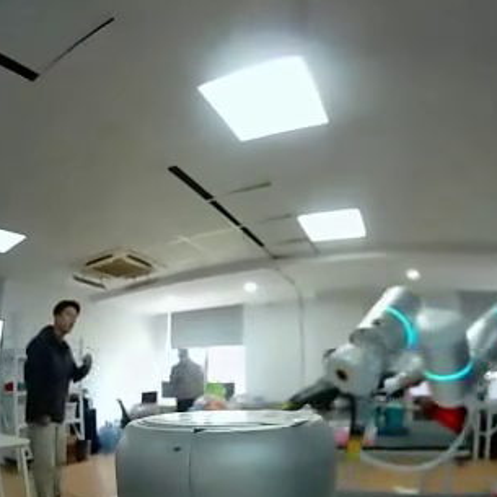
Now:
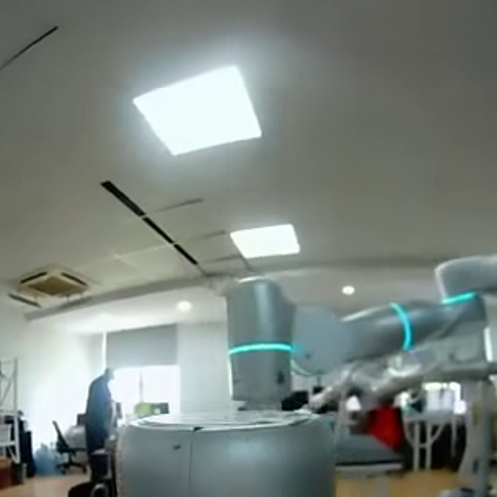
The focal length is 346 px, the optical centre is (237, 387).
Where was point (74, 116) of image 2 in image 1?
[138, 104]
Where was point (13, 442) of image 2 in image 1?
[78, 419]
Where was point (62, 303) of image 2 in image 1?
[128, 285]
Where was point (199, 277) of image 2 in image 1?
[266, 259]
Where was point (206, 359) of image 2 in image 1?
[272, 339]
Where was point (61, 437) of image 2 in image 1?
[125, 415]
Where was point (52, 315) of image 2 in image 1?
[118, 296]
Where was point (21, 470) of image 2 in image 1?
[86, 446]
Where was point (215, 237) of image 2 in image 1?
[282, 220]
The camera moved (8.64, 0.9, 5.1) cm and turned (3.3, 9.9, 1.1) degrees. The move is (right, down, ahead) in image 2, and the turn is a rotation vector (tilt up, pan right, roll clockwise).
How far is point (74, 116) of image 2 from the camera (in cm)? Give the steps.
Same point in image 1: (138, 104)
Lens distortion: too large to triangulate
Estimated depth ≈ 134.6 cm
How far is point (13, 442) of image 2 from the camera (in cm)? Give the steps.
Same point in image 1: (78, 419)
Lens distortion: too large to triangulate
Estimated depth ≈ 404.0 cm
